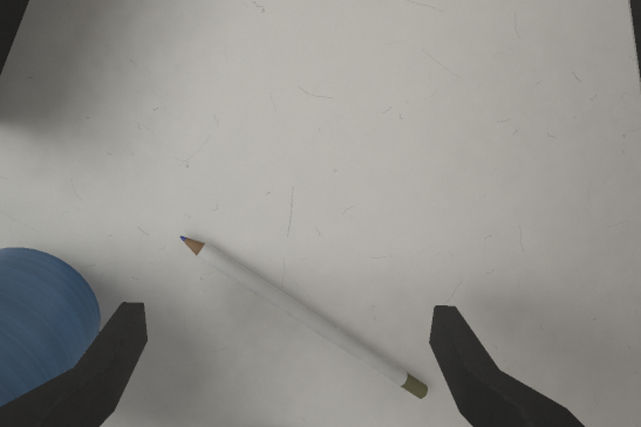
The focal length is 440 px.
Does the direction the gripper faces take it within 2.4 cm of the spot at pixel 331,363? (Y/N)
N
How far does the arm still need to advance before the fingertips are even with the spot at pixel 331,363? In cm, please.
4.4 cm
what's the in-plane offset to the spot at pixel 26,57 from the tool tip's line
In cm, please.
left: 9.9 cm, then up: 8.5 cm
